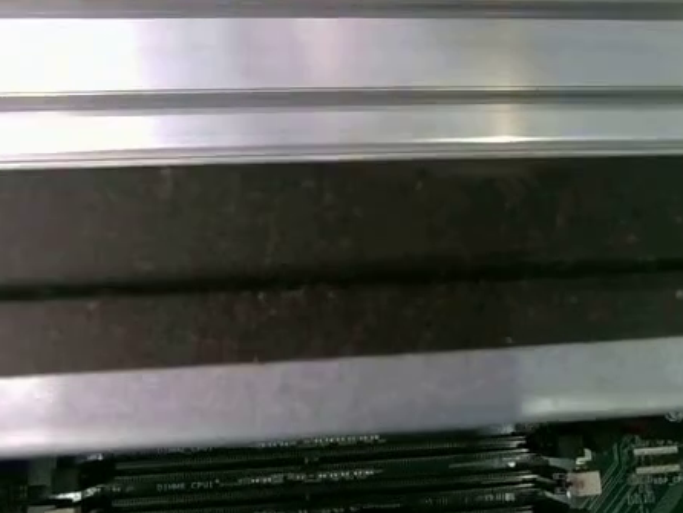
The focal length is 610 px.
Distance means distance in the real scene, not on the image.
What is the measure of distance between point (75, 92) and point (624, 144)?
214 mm

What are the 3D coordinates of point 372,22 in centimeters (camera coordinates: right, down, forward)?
(1.3, -9.3, 24.3)

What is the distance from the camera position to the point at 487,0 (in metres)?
0.25

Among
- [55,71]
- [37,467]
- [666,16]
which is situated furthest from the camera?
[666,16]

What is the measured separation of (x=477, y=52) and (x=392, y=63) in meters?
0.04

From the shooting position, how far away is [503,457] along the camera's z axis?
180 millimetres

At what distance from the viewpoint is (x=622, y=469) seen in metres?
0.18

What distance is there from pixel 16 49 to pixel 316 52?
112mm

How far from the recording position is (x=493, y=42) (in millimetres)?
245

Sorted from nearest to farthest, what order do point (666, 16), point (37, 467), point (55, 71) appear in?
point (37, 467) < point (55, 71) < point (666, 16)

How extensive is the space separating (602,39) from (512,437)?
0.555 feet

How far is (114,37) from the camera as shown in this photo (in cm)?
23.5

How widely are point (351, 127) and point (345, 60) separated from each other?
2.7cm

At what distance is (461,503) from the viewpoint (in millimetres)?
177

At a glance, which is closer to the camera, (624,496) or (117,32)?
(624,496)

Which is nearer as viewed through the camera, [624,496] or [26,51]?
[624,496]

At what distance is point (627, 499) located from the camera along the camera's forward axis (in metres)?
0.18

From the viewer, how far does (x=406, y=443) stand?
180 mm

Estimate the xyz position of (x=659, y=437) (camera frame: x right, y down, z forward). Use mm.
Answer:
(102, 58, 187)

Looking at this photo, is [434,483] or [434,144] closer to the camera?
[434,483]

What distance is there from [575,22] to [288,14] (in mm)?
117

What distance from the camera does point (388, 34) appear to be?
24.3 centimetres

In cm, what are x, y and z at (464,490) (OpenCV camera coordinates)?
(3.7, 7.1, 17.8)
